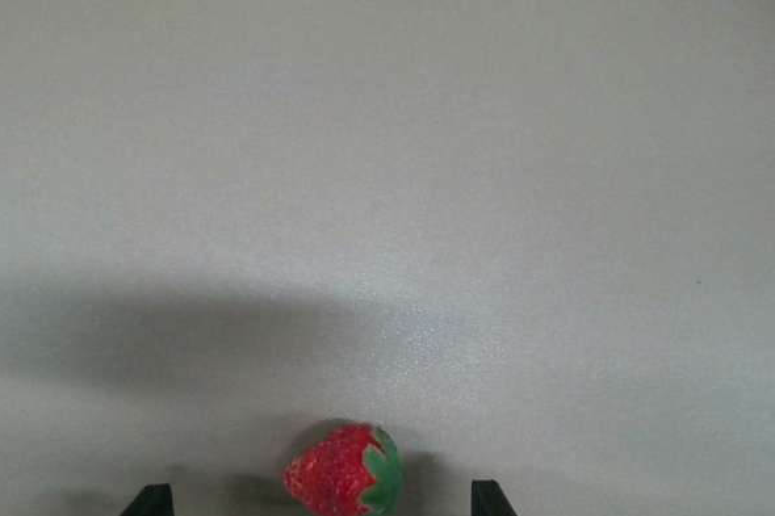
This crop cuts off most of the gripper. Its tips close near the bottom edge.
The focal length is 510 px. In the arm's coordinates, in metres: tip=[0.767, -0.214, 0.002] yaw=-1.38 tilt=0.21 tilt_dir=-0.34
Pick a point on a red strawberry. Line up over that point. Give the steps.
Red strawberry: at (347, 478)
Where the gripper would land: (324, 502)
Error right in the picture ≈ 0.006 m
Error up in the picture ≈ 0.010 m
Picture right, in the arm's axes = (cos(yaw), sin(yaw)) = (cos(-1.38), sin(-1.38)) = (0.190, -0.982)
Picture up, in the arm's axes = (-sin(yaw), cos(yaw)) = (0.982, 0.190)
Move = error right * picture right + error up * picture up = 0.006 * (0.190, -0.982) + 0.010 * (0.982, 0.190) = (0.011, -0.004) m
Target = tip + move = (0.767, -0.214) + (0.011, -0.004) = (0.778, -0.218) m
Distance to move = sqrt(0.011^2 + (-0.004)^2) = 0.012 m
Lined up already (within 0.02 m)? 0.012 < 0.02, so yes
